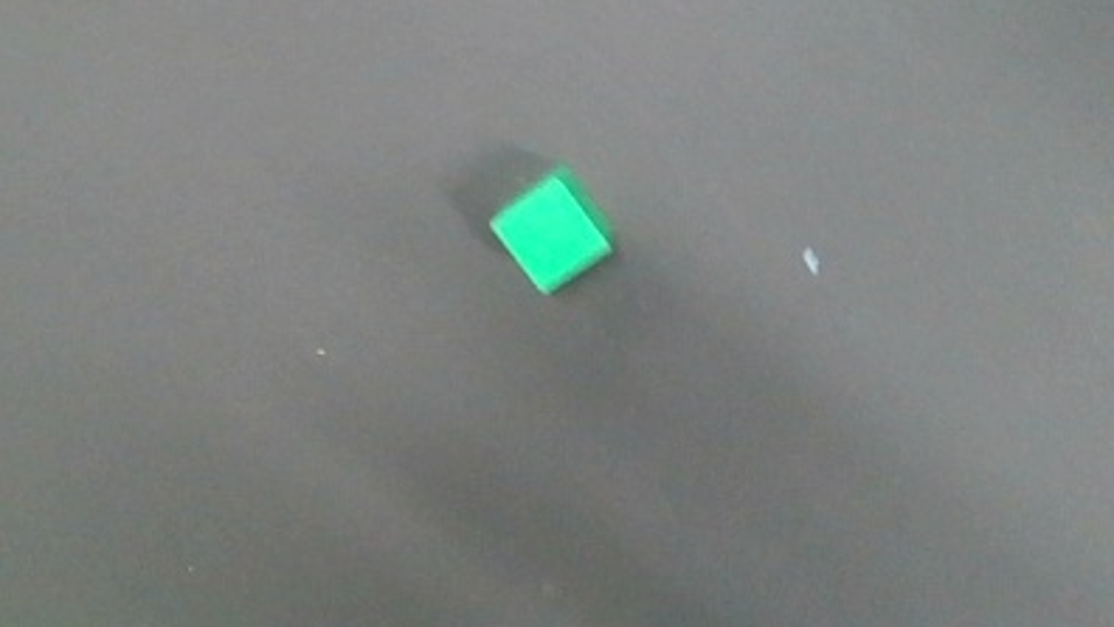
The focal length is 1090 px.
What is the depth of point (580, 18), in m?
0.458
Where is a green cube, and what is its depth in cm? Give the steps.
Position in the image: (555, 234)
Edge pixels: (524, 191), (583, 270)
Span in pixels = sqrt((583 - 524)^2 + (270 - 191)^2) = 99 px
Physical span: about 4.2 cm
Distance = focal length * physical span / span in pixels = 1090 * 4.2 / 99 = 46.2 cm
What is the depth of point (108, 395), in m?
0.541
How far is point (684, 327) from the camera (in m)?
0.485
